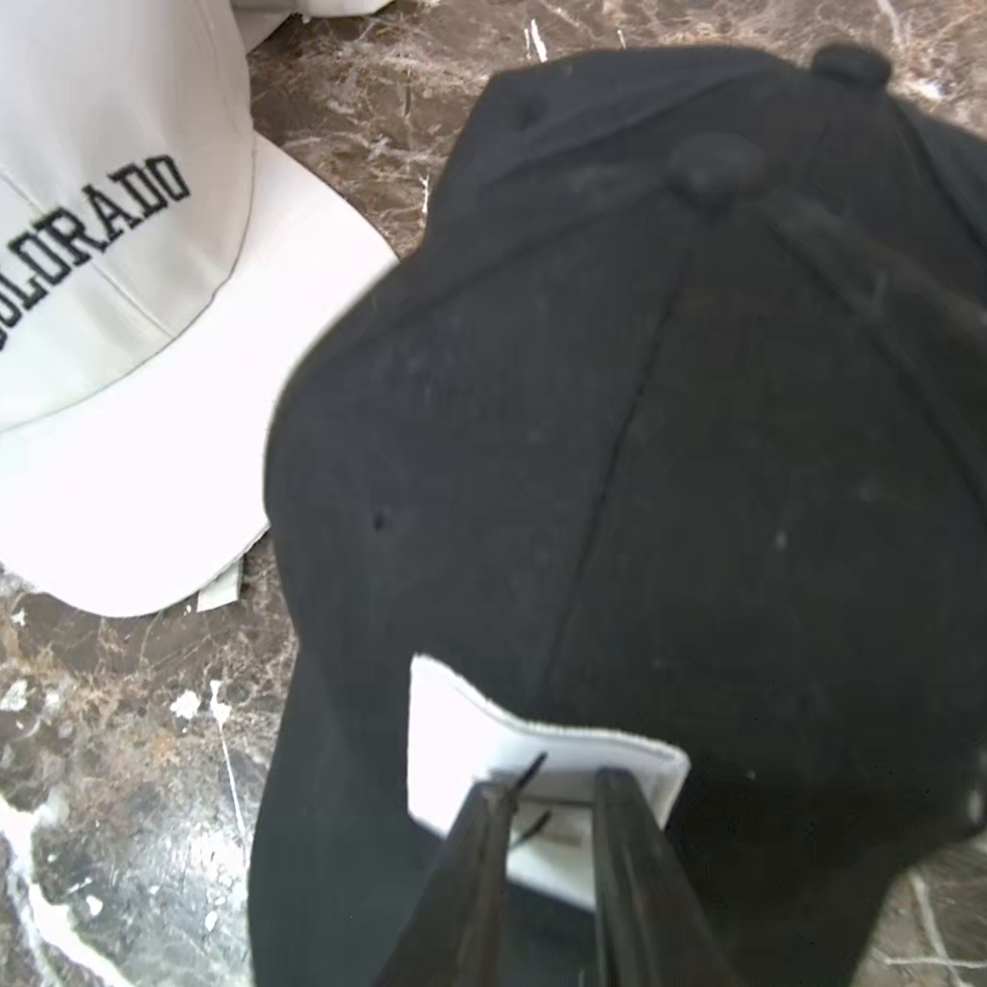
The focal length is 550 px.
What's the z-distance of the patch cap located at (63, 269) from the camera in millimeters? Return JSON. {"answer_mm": 169}
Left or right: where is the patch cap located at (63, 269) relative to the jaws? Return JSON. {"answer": "left"}
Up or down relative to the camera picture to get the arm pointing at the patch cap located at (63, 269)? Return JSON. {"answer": "up"}
